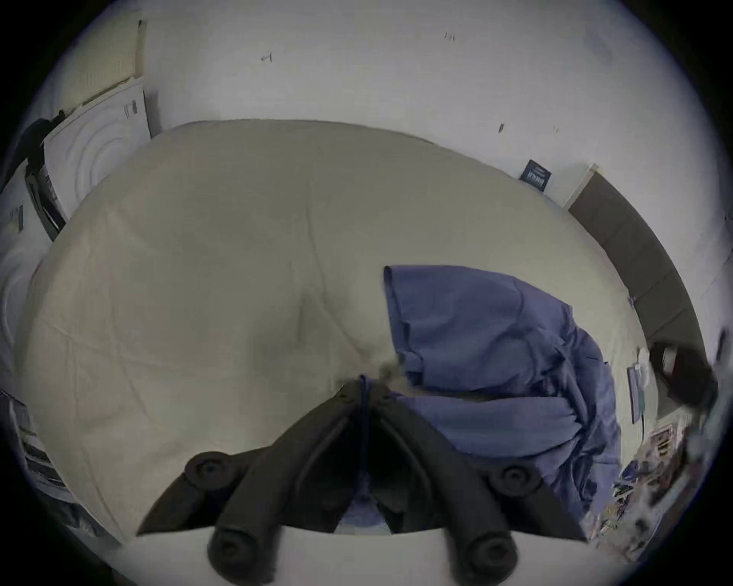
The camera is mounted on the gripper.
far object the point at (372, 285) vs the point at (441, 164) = the point at (441, 164)
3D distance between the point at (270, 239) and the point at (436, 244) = 22.5 cm
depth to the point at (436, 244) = 30.0 cm
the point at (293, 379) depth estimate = 16.7 cm
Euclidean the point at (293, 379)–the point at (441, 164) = 64.5 cm
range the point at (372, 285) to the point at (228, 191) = 28.4 cm
